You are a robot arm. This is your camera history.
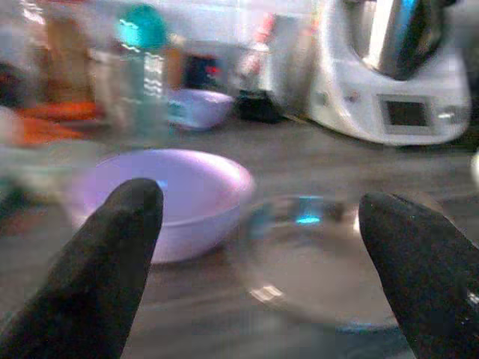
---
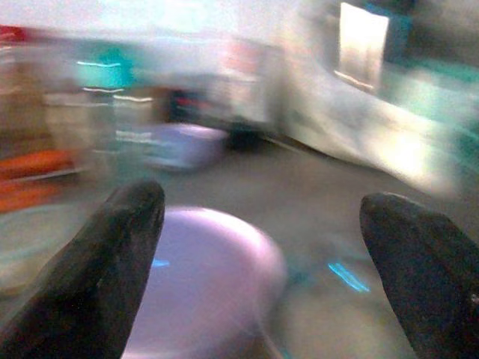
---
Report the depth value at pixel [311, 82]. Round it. 0.61 meters.
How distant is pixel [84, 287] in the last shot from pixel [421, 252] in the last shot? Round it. 0.07 meters.
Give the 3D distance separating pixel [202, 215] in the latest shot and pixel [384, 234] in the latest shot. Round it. 0.21 meters.
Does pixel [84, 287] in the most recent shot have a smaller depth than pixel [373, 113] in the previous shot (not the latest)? Yes.
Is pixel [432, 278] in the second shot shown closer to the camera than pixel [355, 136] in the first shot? Yes.
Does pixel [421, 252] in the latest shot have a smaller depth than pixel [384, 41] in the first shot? Yes.
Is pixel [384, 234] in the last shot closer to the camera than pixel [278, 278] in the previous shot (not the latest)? Yes.
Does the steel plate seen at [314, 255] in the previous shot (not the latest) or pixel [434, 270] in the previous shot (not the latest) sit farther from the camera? The steel plate seen at [314, 255] in the previous shot (not the latest).
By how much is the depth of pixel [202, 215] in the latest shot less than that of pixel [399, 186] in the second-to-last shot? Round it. 0.15 meters.
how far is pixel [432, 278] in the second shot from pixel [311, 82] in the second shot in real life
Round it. 0.59 meters.
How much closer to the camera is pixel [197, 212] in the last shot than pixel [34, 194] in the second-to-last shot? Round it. 0.05 meters.
